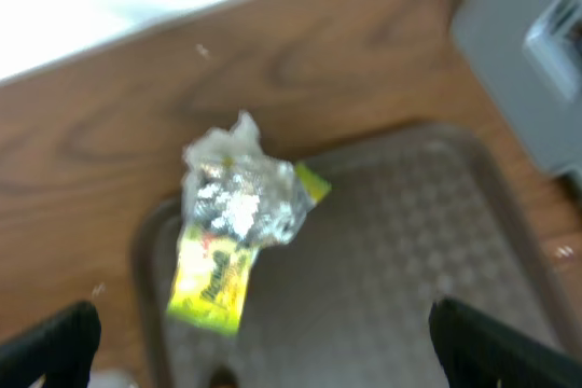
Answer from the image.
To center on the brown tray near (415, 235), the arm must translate right.
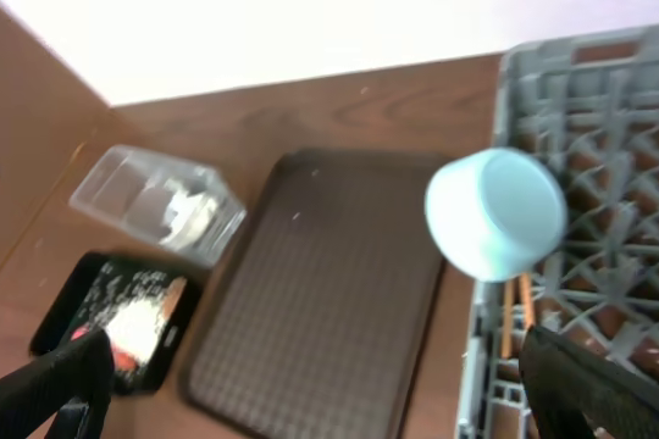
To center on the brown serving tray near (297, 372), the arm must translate left.
